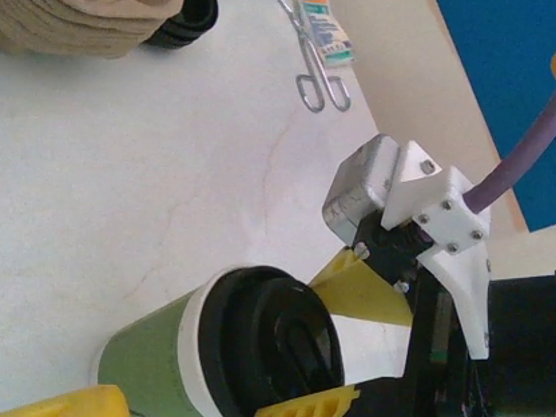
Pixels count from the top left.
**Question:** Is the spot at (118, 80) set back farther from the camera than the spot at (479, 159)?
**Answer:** No.

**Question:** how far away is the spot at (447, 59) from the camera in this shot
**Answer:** 72.6 cm.

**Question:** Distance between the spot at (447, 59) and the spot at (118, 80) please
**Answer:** 49.5 cm.

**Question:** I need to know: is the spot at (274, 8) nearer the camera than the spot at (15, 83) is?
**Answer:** No.

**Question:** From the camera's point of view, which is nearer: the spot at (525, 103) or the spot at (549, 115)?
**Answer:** The spot at (549, 115).

